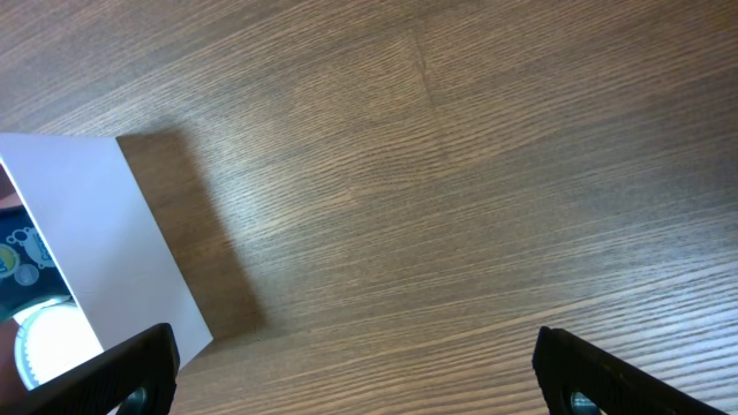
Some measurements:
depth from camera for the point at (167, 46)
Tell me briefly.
Along the camera's viewing axis, the point at (167, 46) is 28.7 cm out.
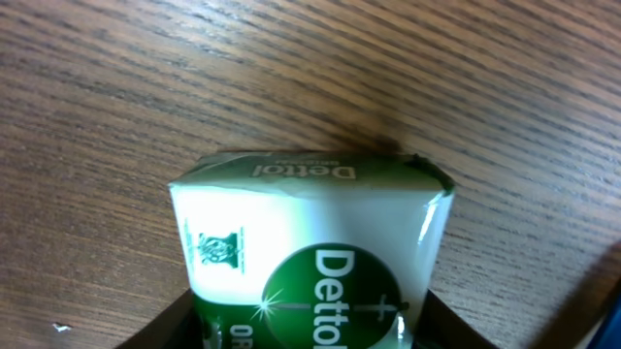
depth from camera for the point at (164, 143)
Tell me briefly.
Along the camera's viewing axis, the point at (164, 143) is 8.6 cm out.
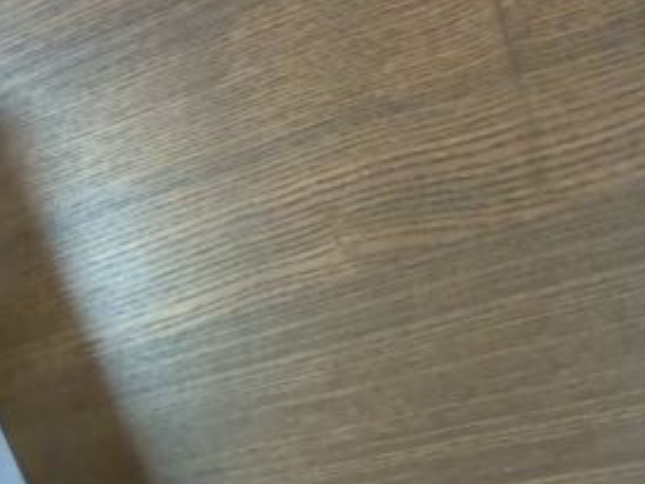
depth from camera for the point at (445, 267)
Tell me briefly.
Along the camera's viewing axis, the point at (445, 267) is 27.4 cm out.
